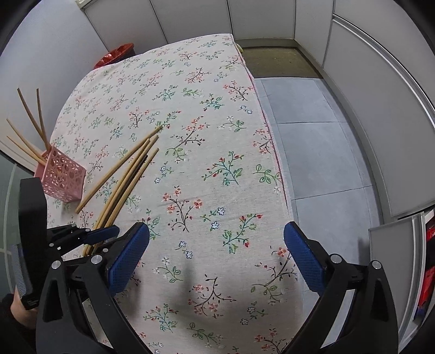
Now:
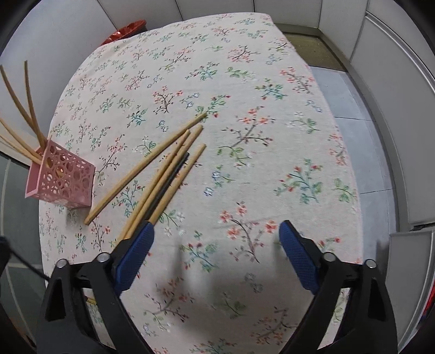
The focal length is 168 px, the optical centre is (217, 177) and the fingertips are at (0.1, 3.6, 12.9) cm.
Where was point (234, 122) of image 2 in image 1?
[180, 130]
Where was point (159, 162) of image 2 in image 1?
[128, 163]
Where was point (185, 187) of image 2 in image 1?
[143, 178]
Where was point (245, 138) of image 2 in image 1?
[185, 141]
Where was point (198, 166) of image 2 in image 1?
[152, 163]
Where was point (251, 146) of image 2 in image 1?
[188, 146]
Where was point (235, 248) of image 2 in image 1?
[172, 220]
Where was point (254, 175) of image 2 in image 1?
[188, 167]
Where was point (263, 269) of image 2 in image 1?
[192, 238]
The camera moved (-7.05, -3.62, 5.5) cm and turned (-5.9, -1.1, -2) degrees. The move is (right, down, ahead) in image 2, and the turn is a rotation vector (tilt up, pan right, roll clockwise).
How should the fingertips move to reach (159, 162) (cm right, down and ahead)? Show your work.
In image 1: (128, 163)
Lens distortion: too large to triangulate
Estimated depth ≈ 19.2 cm
Right of the camera ≈ -6.9 cm
Down from the camera ≈ -1.8 cm
Offset = (right, down, depth) - fingertips = (-6.9, -1.8, 19.2) - (0.1, 3.6, 12.9) = (-7.0, -5.4, 6.3) cm
Between the fingers? no
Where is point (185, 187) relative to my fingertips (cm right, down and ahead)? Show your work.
In image 1: (143, 178)
Lens distortion: too large to triangulate
Estimated depth ≈ 17.6 cm
Right of the camera = (x - centre x) * depth / focal length = (185 - 217) * 17.6 / 168 = -3.4 cm
Down from the camera = (y - centre y) * depth / focal length = (187 - 177) * 17.6 / 168 = 1.0 cm
Offset = (right, down, depth) - fingertips = (-3.4, 1.0, 17.6) - (0.1, 3.6, 12.9) = (-3.5, -2.6, 4.7) cm
Between the fingers? no
